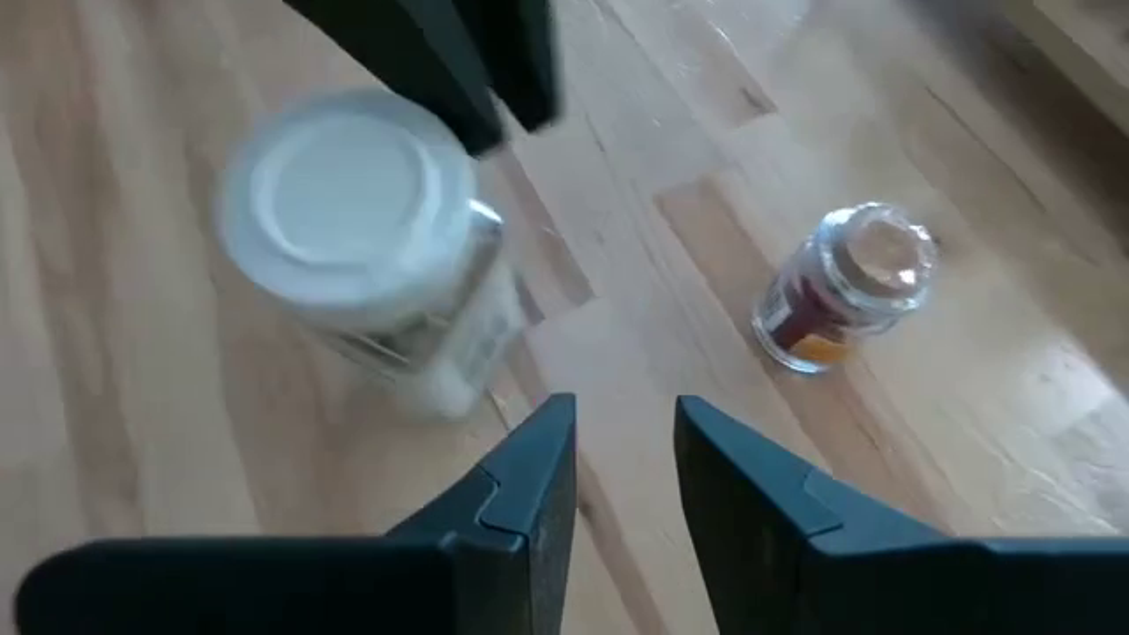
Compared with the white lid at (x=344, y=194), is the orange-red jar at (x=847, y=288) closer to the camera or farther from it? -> farther
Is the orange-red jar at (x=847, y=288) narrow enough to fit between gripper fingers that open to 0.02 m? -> No
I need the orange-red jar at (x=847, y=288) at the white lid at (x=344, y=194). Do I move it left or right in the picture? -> left
